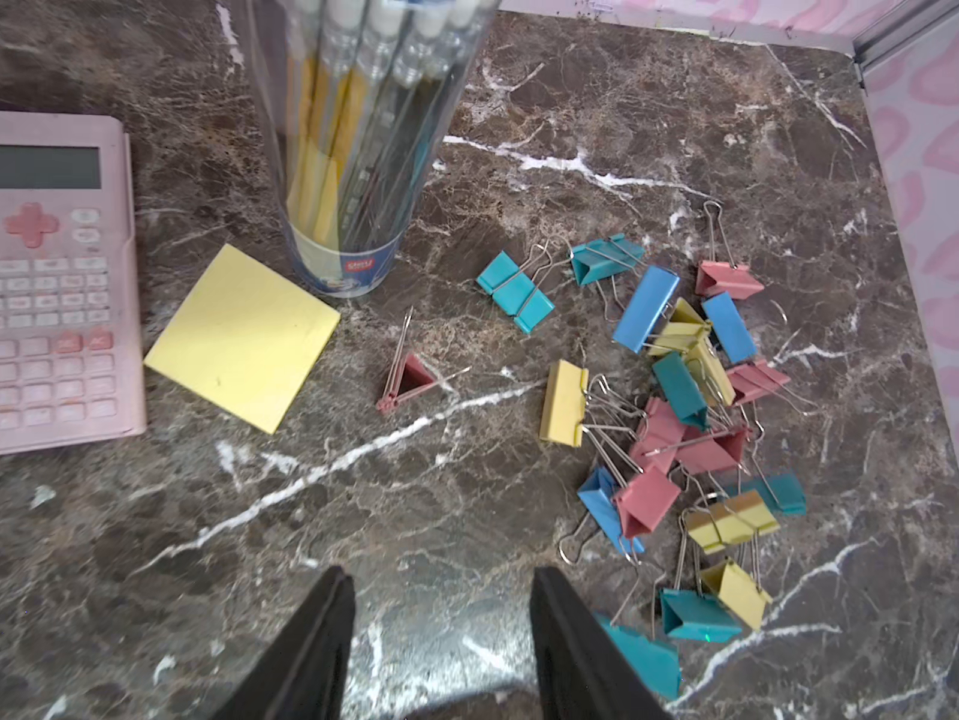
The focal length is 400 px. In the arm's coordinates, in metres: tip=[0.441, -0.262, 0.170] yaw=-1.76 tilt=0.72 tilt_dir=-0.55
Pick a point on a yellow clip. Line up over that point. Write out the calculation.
Yellow clip: at (561, 418)
Where the gripper would land: (367, 500)
Error right in the picture: about 0.124 m
Error up in the picture: about 0.046 m
Picture right, in the arm's axes = (cos(yaw), sin(yaw)) = (cos(-1.76), sin(-1.76)) = (-0.188, -0.982)
Picture up, in the arm's axes = (-sin(yaw), cos(yaw)) = (0.982, -0.188)
Move = error right * picture right + error up * picture up = 0.124 * (-0.188, -0.982) + 0.046 * (0.982, -0.188) = (0.022, -0.130) m
Target = tip + move = (0.441, -0.262) + (0.022, -0.130) = (0.463, -0.392) m
Length of the move = sqrt(0.022^2 + (-0.130)^2) = 0.132 m
Lined up before moving (within 0.02 m)? 0.132 >= 0.02, so no
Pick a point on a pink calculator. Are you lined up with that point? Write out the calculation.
Pink calculator: at (38, 378)
Where the gripper would land: (367, 500)
Error right in the picture: about -0.161 m
Error up in the picture: about 0.061 m
Picture right, in the arm's axes = (cos(yaw), sin(yaw)) = (cos(-1.76), sin(-1.76)) = (-0.188, -0.982)
Picture up, in the arm's axes = (-sin(yaw), cos(yaw)) = (0.982, -0.188)
Move = error right * picture right + error up * picture up = -0.161 * (-0.188, -0.982) + 0.061 * (0.982, -0.188) = (0.090, 0.147) m
Target = tip + move = (0.441, -0.262) + (0.090, 0.147) = (0.531, -0.115) m
Length of the move = sqrt(0.090^2 + 0.147^2) = 0.172 m
Lined up (within 0.02 m)? 0.172 >= 0.02, so no
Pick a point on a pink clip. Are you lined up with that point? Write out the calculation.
Pink clip: at (717, 278)
Where the gripper would land: (367, 500)
Error right in the picture: about 0.270 m
Error up in the picture: about 0.153 m
Picture right, in the arm's axes = (cos(yaw), sin(yaw)) = (cos(-1.76), sin(-1.76)) = (-0.188, -0.982)
Picture up, in the arm's axes = (-sin(yaw), cos(yaw)) = (0.982, -0.188)
Move = error right * picture right + error up * picture up = 0.270 * (-0.188, -0.982) + 0.153 * (0.982, -0.188) = (0.099, -0.294) m
Target = tip + move = (0.441, -0.262) + (0.099, -0.294) = (0.540, -0.556) m
Length of the move = sqrt(0.099^2 + (-0.294)^2) = 0.310 m
Lined up (within 0.02 m)? 0.310 >= 0.02, so no
